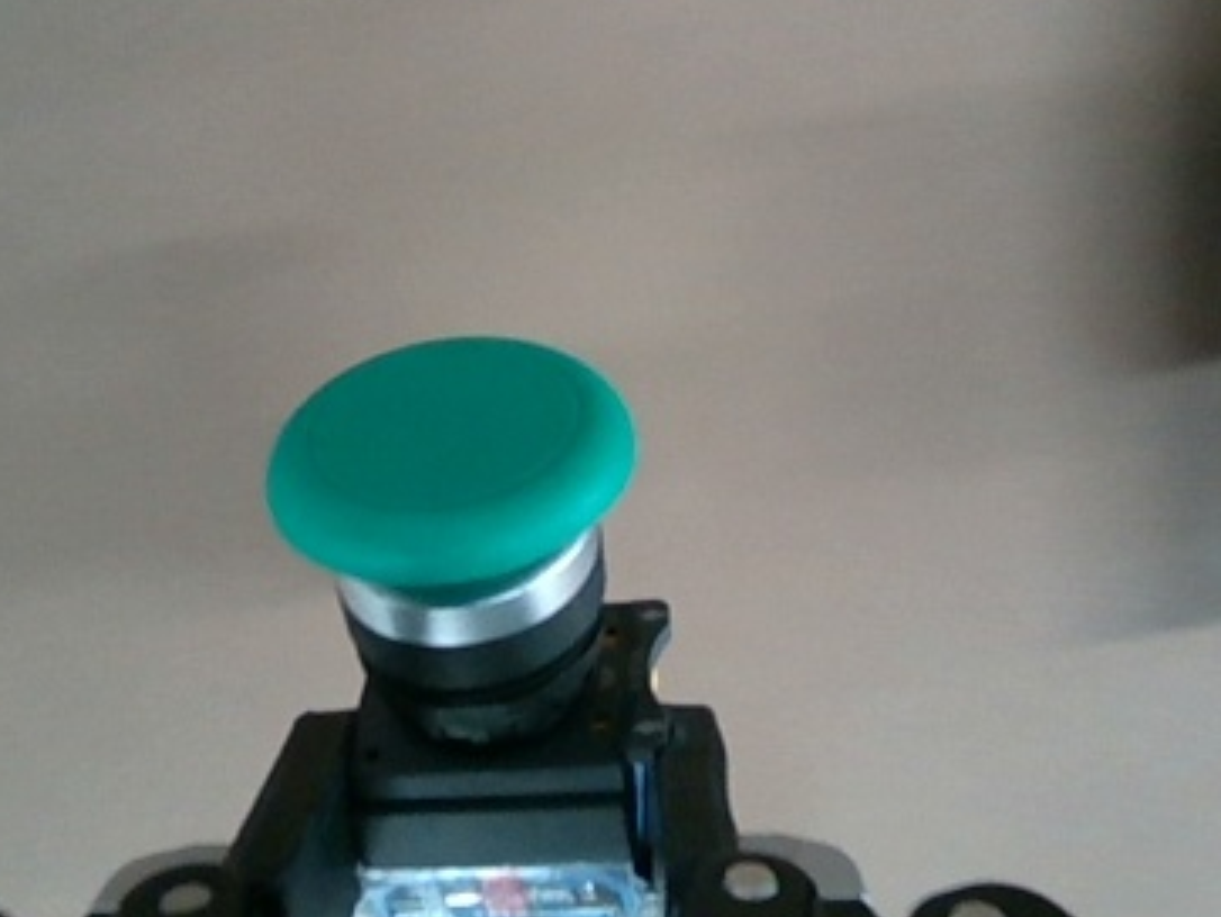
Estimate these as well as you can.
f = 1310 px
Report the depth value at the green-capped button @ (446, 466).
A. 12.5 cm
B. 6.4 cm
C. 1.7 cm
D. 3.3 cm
A. 12.5 cm

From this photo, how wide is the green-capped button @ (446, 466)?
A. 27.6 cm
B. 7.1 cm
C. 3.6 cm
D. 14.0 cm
C. 3.6 cm

